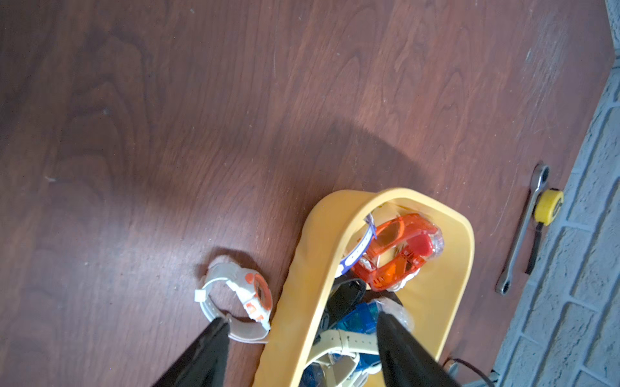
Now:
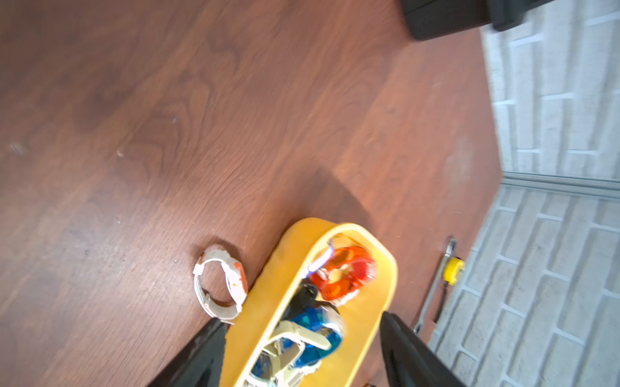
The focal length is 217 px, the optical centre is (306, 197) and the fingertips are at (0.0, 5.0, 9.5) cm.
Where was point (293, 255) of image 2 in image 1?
[318, 252]
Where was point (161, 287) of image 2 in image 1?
[169, 320]
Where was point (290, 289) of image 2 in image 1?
[323, 296]
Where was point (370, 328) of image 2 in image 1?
[449, 309]
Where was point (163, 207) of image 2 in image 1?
[135, 230]
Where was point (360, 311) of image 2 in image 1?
[428, 292]
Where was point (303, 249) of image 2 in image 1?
[329, 243]
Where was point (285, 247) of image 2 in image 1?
[308, 241]
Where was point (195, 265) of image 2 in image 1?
[197, 290]
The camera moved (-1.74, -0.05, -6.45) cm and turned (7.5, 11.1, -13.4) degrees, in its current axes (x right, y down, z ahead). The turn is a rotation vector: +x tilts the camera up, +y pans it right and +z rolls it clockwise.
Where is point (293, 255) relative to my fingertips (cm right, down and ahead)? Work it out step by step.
In image 1: (318, 252)
Lens distortion: small
With the camera's turn undone = (318, 252) rotated by (-7.5, -11.1, 13.4) degrees = (258, 281)
Parallax in x = 258 - 293 = -35 px
Pixels from centre = 258 - 306 = -48 px
Depth = (focal length * move right - pixels from centre * move ahead) / parallax = (217 * (-1.74) - (-48) * (-6.45)) / (-35) = (-377.58 - 309.6) / (-35) = -687.18 / (-35) = 19.6 cm
Right of the camera: about -1.2 cm
Down from the camera: about 5.0 cm
From the fingertips = (right, down, depth) - fingertips = (-1.2, 5.0, 19.6) - (0.0, 5.0, 9.5) = (-1.2, 0.0, 10.1) cm
Between the fingers? no
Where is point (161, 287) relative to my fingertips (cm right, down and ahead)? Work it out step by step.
In image 1: (169, 320)
Lens distortion: small
With the camera's turn undone = (169, 320) rotated by (-7.5, -11.1, 13.4) degrees = (46, 337)
Parallax in x = 46 - 161 = -115 px
Pixels from centre = 46 - 306 = -260 px
Depth = (focal length * move right - pixels from centre * move ahead) / parallax = (217 * (-1.74) - (-260) * (-6.45)) / (-115) = (-377.58 - 1677) / (-115) = -2054.58 / (-115) = 17.9 cm
Right of the camera: about -12.0 cm
Down from the camera: about 7.0 cm
From the fingertips = (right, down, depth) - fingertips = (-12.0, 7.0, 17.9) - (0.0, 5.0, 9.5) = (-12.0, 2.0, 8.4) cm
Between the fingers? no
